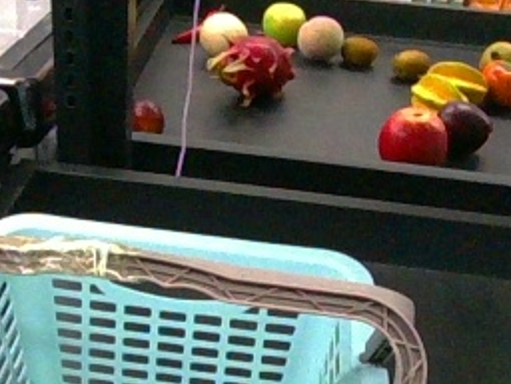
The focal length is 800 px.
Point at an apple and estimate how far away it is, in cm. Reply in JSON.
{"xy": [416, 135], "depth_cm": 113.0}
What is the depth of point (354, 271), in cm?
65.0
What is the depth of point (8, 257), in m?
0.368
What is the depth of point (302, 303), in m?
0.359
